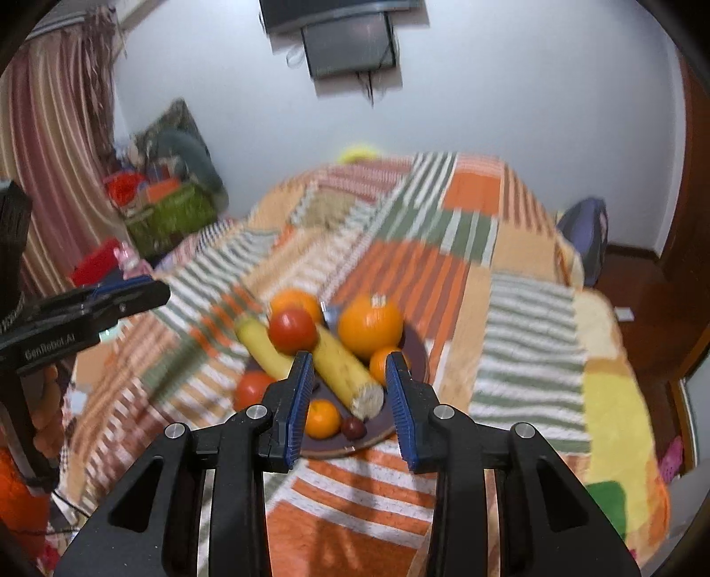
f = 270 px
**Question:** how far away is the point at <178, 95> from the camera in this shot
Measure in m. No need to be exact.
**Answer:** 1.09 m

**Question:** how far away is the plate at <415, 355> from the camera in this shot
Measure in m. No need to be exact.
**Answer:** 0.26 m

**Question:** how far away is the point at <433, 433> from the camera in this shot
Measure in m. No need to be exact.
**Answer:** 0.07 m

**Question:** how far away is the point at <226, 314> from the camera in this shot
Measure in m. No need to be exact.
**Answer:** 0.36 m

**Question:** how far away is the point at <333, 511> from the camera in this shot
Measure in m. No need to be exact.
**Answer:** 0.16 m

**Question:** how far away is the point at <318, 123> from the camera in this shot
Measure in m. No need to be exact.
**Answer:** 1.16 m

**Question:** Measure the straight-line distance from the point at <318, 123> to the plate at <415, 355>. Measure in m. No need to be exact.
**Answer:** 1.30 m

**Question:** How far is the point at <546, 436> from me, looking through this camera? Measure in m. No need to be exact.
**Answer:** 0.16 m

